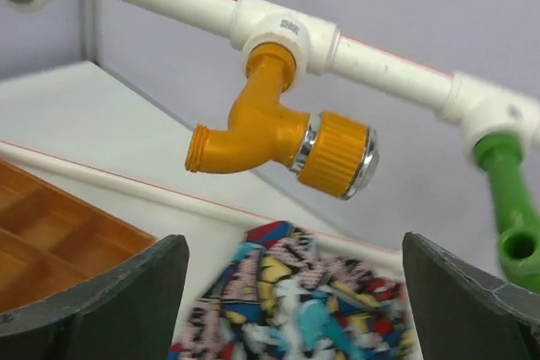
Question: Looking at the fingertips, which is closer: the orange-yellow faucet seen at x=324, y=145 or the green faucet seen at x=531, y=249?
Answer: The orange-yellow faucet.

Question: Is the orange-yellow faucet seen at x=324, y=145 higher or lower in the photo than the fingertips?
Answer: Higher.

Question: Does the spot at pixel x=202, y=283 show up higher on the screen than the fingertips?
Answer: No.

